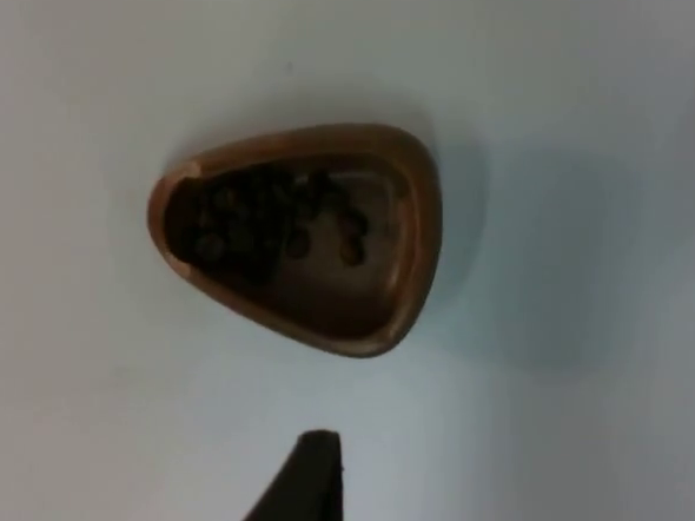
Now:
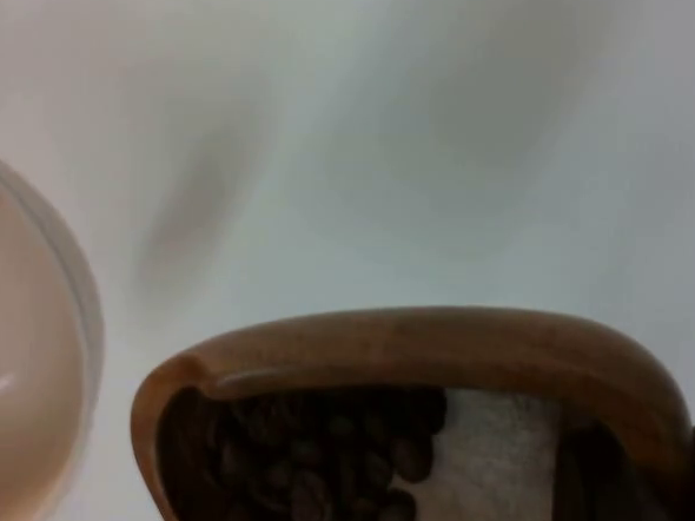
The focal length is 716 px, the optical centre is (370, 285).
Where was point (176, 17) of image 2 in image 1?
out of view
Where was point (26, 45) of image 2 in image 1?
out of view
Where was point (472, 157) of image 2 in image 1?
[117, 54]
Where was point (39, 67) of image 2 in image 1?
out of view
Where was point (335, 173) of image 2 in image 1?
out of view
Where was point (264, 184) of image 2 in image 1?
out of view
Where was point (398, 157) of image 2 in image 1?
[19, 89]
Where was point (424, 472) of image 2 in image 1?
moved
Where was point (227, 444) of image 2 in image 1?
moved
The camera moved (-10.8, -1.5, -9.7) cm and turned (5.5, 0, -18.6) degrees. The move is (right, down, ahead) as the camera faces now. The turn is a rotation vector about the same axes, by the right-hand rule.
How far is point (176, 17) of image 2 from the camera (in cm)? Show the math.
Match in image 1: out of view, so can't triangulate
Depth ≈ 35.1 cm
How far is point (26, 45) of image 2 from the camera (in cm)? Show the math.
Match in image 1: out of view, so can't triangulate
Depth ≈ 35.7 cm
